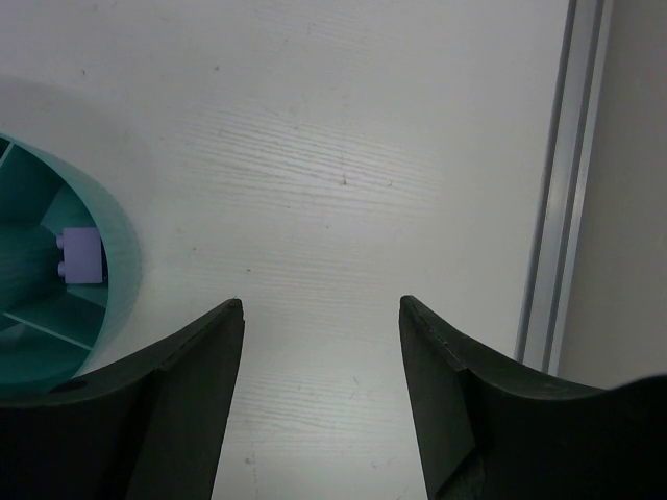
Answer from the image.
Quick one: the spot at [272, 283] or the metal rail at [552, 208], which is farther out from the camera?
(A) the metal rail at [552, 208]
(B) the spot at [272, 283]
(A)
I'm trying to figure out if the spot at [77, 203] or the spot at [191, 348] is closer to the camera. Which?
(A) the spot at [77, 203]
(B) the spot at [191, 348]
(B)
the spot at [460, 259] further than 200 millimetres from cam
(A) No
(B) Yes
(B)
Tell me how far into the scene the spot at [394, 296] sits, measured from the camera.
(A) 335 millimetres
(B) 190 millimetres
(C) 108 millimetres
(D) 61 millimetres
(A)
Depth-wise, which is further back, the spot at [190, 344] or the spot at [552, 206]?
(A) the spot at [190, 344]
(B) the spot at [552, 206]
(B)
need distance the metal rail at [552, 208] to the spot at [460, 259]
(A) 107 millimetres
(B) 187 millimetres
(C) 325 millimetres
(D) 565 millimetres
(A)
